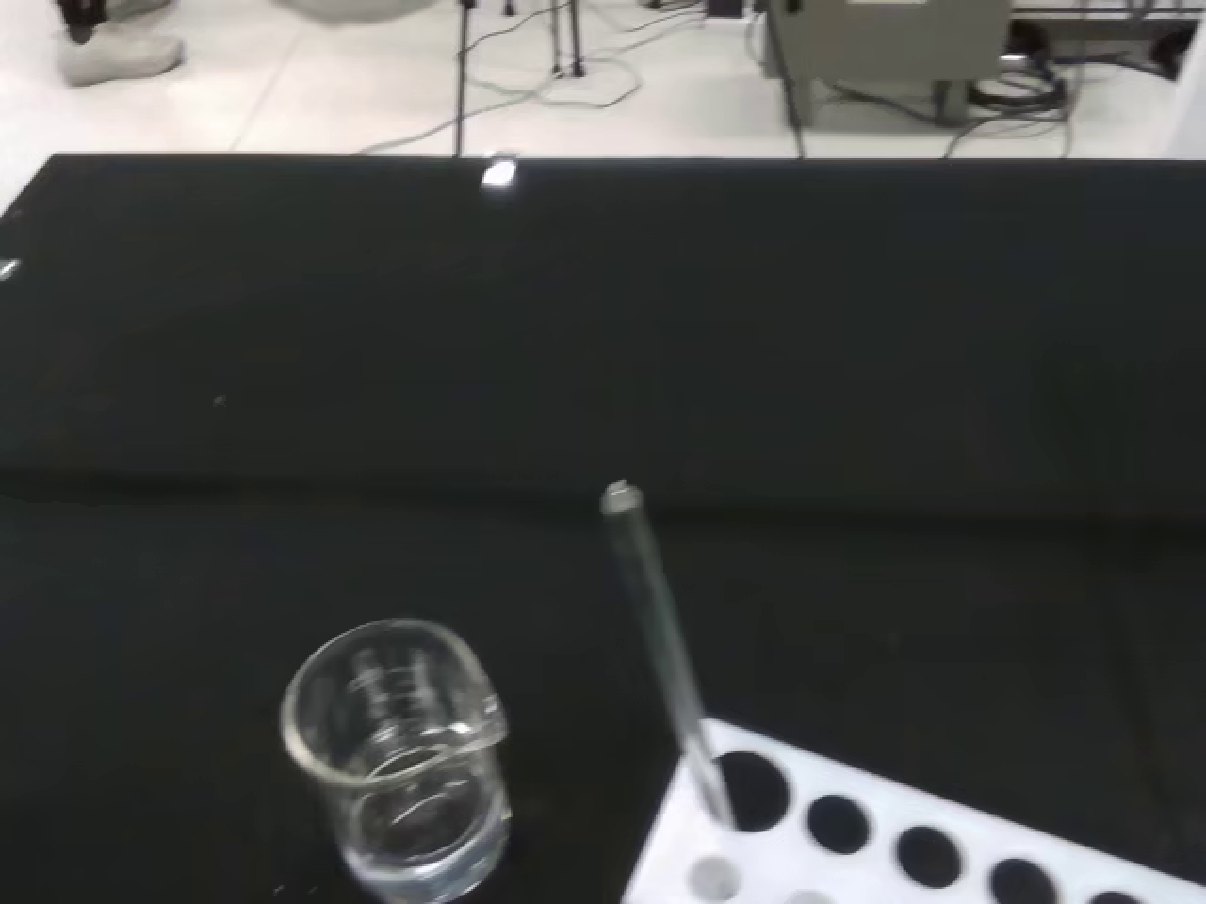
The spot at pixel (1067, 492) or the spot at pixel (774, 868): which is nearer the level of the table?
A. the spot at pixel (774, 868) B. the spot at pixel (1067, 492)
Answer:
B
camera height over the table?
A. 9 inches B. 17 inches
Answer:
B
